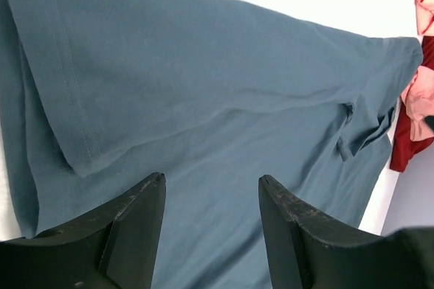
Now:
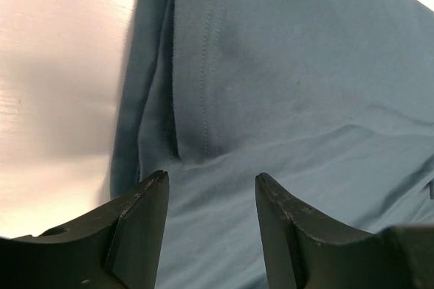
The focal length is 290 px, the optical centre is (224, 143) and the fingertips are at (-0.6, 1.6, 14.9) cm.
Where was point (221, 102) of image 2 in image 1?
[93, 111]
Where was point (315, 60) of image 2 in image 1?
[173, 63]
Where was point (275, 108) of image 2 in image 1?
[148, 108]
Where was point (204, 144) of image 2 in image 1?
[86, 150]
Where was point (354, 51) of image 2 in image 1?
[206, 50]
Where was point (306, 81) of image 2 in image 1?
[167, 80]
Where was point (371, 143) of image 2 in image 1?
[264, 123]
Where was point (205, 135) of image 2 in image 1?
[85, 141]
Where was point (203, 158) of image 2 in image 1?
[89, 161]
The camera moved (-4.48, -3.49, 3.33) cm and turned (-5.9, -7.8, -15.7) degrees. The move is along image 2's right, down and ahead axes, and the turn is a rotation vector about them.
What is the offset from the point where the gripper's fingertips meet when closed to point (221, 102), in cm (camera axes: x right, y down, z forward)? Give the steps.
Same point in image 1: (93, 111)
Lens distortion: small
With the camera's turn undone = (93, 111) rotated by (5.9, 7.8, 15.7) degrees = (152, 55)
Disparity in x = 152 - 221 = -69 px
Pixels from centre = 152 - 224 = -72 px
Depth = (focal length * move right - pixels from centre * move ahead) / disparity = (290 * (-4.48) - (-72) * 3.33) / (-69) = (-1299.2 - (-239.76)) / (-69) = -1059.44 / (-69) = 15.4 cm
Right of the camera = (x - centre x) * depth / focal length = (221 - 224) * 15.4 / 290 = -0.2 cm
Down from the camera = (y - centre y) * depth / focal length = (102 - 143) * 15.4 / 290 = -2.2 cm
From the fingertips = (right, down, depth) - fingertips = (-0.2, -2.2, 15.4) - (-0.6, 1.6, 14.9) = (0.4, -3.8, 0.5) cm
Would the fingertips close on that exact spot? no
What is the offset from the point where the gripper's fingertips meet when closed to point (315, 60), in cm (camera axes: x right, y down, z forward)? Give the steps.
Same point in image 1: (173, 63)
Lens distortion: small
With the camera's turn undone = (173, 63) rotated by (5.9, 7.8, 15.7) degrees = (240, 25)
Disparity in x = 240 - 315 = -75 px
Pixels from centre = 240 - 224 = 16 px
Depth = (focal length * move right - pixels from centre * move ahead) / disparity = (290 * (-4.48) - 16 * 3.33) / (-75) = (-1299.2 - 53.28) / (-75) = -1352.48 / (-75) = 18.0 cm
Right of the camera = (x - centre x) * depth / focal length = (315 - 224) * 18.0 / 290 = 5.6 cm
Down from the camera = (y - centre y) * depth / focal length = (60 - 143) * 18.0 / 290 = -5.2 cm
From the fingertips = (right, down, depth) - fingertips = (5.6, -5.2, 18.0) - (-0.6, 1.6, 14.9) = (6.2, -6.8, 3.1) cm
Would the fingertips close on that exact spot? no
